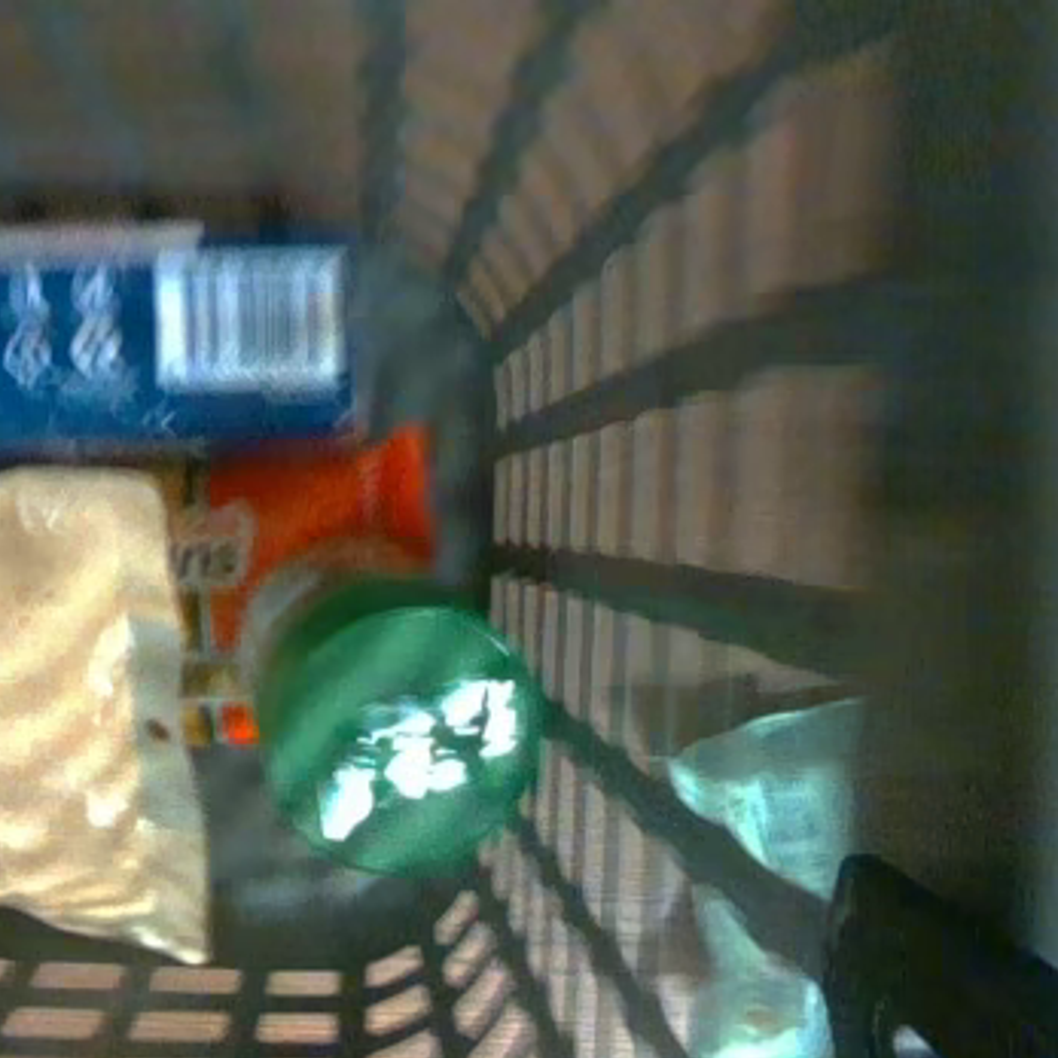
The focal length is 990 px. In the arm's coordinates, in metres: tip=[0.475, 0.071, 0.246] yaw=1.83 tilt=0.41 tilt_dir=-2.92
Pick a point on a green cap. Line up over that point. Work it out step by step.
Green cap: at (400, 705)
Going straight down, the gripper lands at: (389, 697)
Error right in the picture ≈ 0.003 m
Error up in the picture ≈ -0.002 m
Picture right, in the arm's axes = (cos(yaw), sin(yaw)) = (cos(1.83), sin(1.83)) = (-0.256, 0.967)
Picture up, in the arm's axes = (-sin(yaw), cos(yaw)) = (-0.967, -0.256)
Move = error right × picture right + error up × picture up = 0.003 × (-0.256, 0.967) + (-0.002) × (-0.967, -0.256) = (0.001, 0.003) m
Target = tip + move = (0.475, 0.071) + (0.001, 0.003) = (0.476, 0.074) m
Length of the move = √(0.001² + 0.003²) = 0.003 m
Already lined up (within 0.02 m)? 0.003 < 0.02, so yes
